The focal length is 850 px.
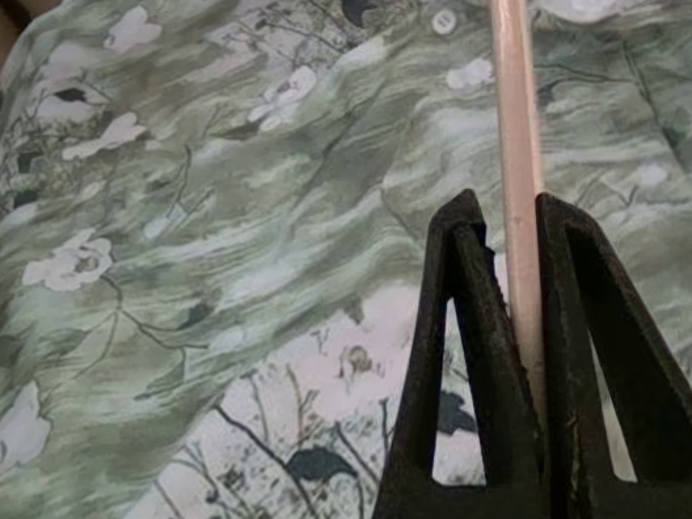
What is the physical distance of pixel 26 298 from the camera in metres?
0.42

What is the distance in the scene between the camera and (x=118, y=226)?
43.5 cm

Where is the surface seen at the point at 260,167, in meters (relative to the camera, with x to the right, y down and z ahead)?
(-0.041, -0.045, 0.423)

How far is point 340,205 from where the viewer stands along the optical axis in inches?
14.71

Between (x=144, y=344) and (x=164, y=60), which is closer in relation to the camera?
(x=144, y=344)

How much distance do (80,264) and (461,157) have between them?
0.20 meters

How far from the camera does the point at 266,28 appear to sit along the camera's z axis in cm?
51.2

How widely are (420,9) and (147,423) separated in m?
0.25

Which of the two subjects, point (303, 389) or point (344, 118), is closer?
point (303, 389)

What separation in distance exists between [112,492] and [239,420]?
5.4 cm

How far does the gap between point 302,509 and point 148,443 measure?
7.5cm

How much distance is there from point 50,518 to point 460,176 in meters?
0.20

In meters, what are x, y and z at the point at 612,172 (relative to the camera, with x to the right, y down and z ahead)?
(0.101, -0.033, 0.309)

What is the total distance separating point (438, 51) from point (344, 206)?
9.5 cm

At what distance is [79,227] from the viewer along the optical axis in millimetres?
446

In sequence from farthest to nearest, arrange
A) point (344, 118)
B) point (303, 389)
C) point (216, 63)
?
point (216, 63)
point (344, 118)
point (303, 389)

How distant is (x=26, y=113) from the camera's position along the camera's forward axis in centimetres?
56.6

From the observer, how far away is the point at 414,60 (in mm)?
407

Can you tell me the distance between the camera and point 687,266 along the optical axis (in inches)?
10.56

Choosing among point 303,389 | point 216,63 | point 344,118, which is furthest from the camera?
point 216,63

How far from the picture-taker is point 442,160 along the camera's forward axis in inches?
13.97

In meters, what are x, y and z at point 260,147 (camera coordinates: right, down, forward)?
(-0.042, -0.056, 0.433)

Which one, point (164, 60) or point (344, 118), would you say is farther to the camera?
point (164, 60)
